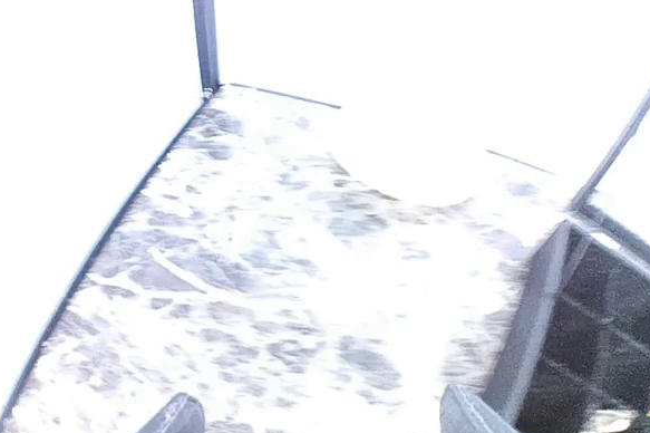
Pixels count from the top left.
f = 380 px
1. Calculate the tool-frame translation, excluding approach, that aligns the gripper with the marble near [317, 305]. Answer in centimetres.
0.1 left and 13.7 down
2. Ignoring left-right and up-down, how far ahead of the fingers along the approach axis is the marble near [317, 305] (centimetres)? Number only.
22.1
